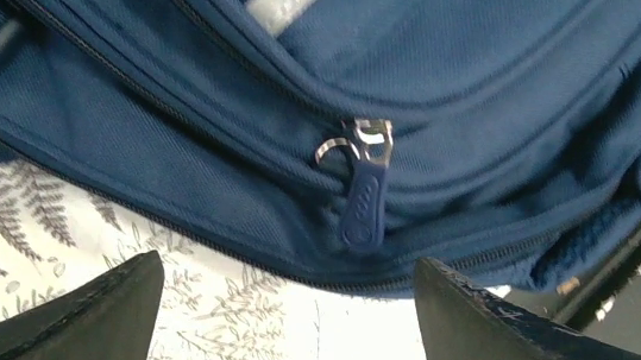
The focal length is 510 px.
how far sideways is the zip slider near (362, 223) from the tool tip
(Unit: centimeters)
2.3 centimeters to the right
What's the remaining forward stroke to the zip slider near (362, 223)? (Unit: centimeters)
1.1 centimeters
